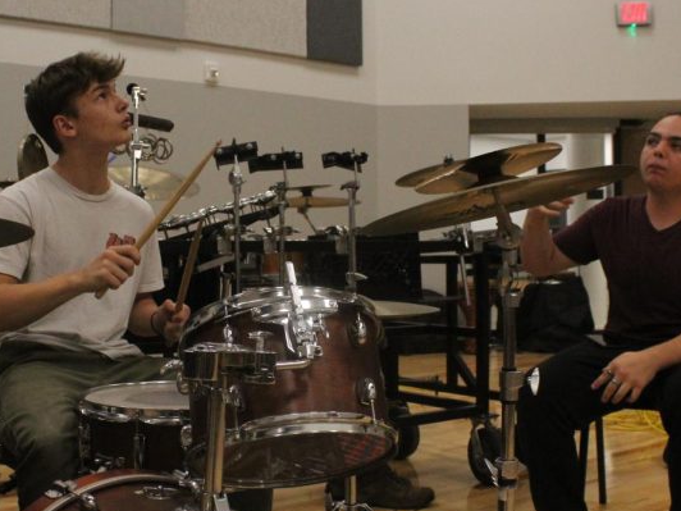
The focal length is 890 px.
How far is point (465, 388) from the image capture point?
403cm

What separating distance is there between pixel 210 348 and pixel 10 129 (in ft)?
16.1

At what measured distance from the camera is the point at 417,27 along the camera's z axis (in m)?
7.88

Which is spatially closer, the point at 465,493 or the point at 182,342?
the point at 182,342

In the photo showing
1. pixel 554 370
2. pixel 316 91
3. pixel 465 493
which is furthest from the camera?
pixel 316 91

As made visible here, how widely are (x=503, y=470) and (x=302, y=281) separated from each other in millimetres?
2049

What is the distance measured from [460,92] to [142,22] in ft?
9.59

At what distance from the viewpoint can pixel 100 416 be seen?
184cm

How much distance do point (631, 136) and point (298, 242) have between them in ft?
21.0

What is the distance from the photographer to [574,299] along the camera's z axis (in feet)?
26.1

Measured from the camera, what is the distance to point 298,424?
157cm

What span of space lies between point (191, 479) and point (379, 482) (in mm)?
1822

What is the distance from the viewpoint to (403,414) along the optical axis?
330 centimetres

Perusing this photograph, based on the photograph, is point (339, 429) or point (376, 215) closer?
point (339, 429)

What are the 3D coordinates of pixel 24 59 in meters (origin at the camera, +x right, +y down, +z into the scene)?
(-2.12, -1.32, 5.86)

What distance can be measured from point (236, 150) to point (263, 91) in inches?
184

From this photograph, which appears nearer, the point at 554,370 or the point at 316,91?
the point at 554,370

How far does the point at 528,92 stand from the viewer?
26.3ft

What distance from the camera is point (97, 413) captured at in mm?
1842

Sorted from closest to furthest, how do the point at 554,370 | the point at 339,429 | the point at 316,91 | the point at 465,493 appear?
the point at 339,429 < the point at 554,370 < the point at 465,493 < the point at 316,91

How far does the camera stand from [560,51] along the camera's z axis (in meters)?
8.06

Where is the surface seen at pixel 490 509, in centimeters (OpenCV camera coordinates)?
(54, 91, 328)

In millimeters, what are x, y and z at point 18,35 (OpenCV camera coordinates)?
(-2159, -1479, 5855)
